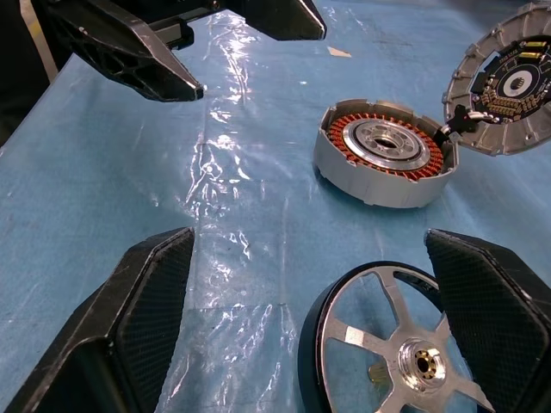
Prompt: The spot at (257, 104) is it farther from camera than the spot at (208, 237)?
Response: yes

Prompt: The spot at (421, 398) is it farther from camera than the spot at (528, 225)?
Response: no

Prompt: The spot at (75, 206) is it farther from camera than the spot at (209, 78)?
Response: no

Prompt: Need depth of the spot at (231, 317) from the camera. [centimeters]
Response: 16.4cm

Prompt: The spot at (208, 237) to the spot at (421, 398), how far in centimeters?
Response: 12.7cm

